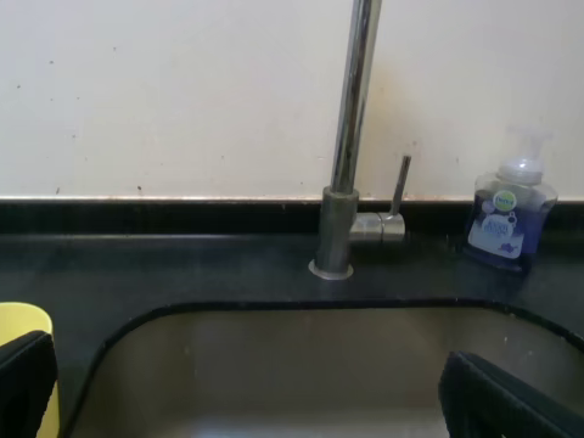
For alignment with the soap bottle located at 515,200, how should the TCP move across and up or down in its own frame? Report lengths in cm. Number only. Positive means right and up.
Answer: 28.4, -10.8
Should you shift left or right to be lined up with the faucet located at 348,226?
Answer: right
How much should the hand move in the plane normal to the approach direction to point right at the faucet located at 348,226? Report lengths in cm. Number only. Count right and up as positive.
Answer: 9.8, -12.3
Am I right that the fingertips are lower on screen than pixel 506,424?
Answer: no
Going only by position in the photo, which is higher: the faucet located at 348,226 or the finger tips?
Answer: the faucet located at 348,226
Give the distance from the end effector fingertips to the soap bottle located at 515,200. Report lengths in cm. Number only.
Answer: 44.2
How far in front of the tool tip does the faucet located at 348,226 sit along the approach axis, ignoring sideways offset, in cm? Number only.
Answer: 28.6
